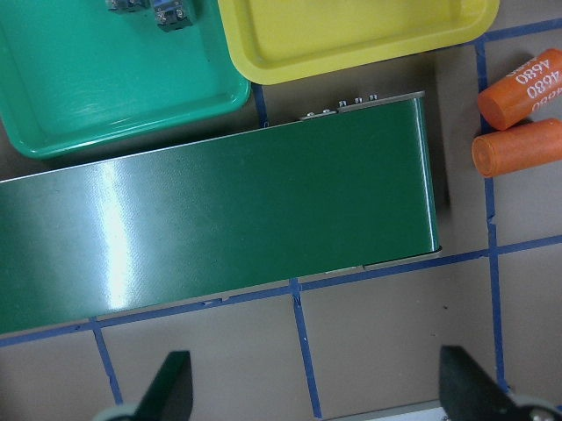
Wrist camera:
What is the distance between the camera and point (213, 378)? Give it in millimeters. A rough figure will do.
512 mm
How far back from the lens is point (345, 155)? Give it in millimeters. A rough figure will do.
379 mm
What is the depth value of point (315, 184)? Give it in millimeters. A rough figure will do.
385 mm
Which of point (111, 64) or point (549, 355) is the shorter distance from the camera?
point (111, 64)
What depth does the camera see point (363, 232) at? Give it in millimeters. A rough figure will do.
397 mm
From the camera, how far is point (198, 262)? Give it in millimeters. A rough figure will do.
401 mm
Determine the distance from point (549, 355) to point (315, 184). Give it in millimeters. A rough figure will do.
396 mm
